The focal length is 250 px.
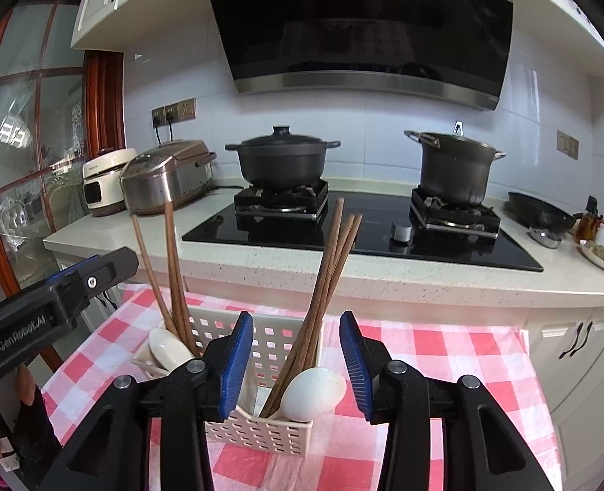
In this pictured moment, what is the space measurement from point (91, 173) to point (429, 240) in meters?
1.113

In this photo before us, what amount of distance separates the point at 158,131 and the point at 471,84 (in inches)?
50.55

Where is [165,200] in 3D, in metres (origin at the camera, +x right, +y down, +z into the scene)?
(-0.420, -0.142, 0.689)

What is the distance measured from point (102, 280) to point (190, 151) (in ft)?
2.450

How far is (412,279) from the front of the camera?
36.1 cm

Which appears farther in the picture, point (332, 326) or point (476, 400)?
point (332, 326)

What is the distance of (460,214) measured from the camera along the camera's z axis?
1.663ft

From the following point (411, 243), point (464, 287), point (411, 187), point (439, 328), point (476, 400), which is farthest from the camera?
point (411, 187)

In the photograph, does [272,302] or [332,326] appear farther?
[272,302]

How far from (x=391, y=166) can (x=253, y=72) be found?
0.584m

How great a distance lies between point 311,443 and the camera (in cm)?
22.1

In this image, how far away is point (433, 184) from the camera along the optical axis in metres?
0.543

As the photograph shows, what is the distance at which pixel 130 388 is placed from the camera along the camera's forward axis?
5.7cm

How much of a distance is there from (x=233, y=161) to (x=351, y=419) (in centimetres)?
96.8

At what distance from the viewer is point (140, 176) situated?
625 mm

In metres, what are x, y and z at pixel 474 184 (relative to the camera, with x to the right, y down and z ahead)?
(0.405, -0.148, 0.481)

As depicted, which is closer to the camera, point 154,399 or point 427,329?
point 154,399

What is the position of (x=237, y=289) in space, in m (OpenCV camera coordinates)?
(-0.120, 0.080, 0.450)

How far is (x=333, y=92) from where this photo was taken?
777 mm

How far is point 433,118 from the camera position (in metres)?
0.735

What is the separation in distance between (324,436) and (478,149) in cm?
61.0

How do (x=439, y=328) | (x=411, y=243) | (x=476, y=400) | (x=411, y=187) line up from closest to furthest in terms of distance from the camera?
(x=476, y=400) → (x=439, y=328) → (x=411, y=243) → (x=411, y=187)

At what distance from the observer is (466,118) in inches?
27.43
